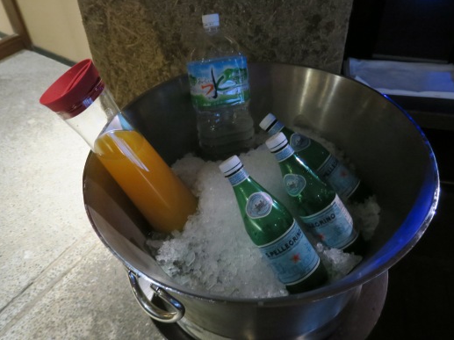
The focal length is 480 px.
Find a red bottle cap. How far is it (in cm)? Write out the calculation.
Pixel: (74, 90)
Endpoints: (51, 109), (97, 71)
Apparent span = √((97 - 51)² + (109 - 71)²) = 60 px
Physical span ≈ 7.4 cm
Distance = focal length · physical span / apparent span = 480 · 7.4 / 60 = 59.2 cm
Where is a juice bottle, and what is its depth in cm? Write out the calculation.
Pixel: (120, 147)
Endpoints: (62, 75), (183, 224)
Apparent span = √((183 - 62)² + (224 - 75)²) = 192 px
Physical span ≈ 26.9 cm
Distance = focal length · physical span / apparent span = 480 · 26.9 / 192 = 67.2 cm
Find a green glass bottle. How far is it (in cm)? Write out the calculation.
Pixel: (275, 233)
Endpoints: (226, 161), (313, 287)
Apparent span = √((313 - 226)² + (287 - 161)²) = 153 px
Physical span ≈ 20.3 cm
Distance = focal length · physical span / apparent span = 480 · 20.3 / 153 = 63.7 cm
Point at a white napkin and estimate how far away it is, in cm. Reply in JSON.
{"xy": [408, 78], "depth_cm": 93.3}
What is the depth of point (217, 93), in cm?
75.5
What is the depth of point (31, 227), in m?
1.21
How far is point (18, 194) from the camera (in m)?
1.32
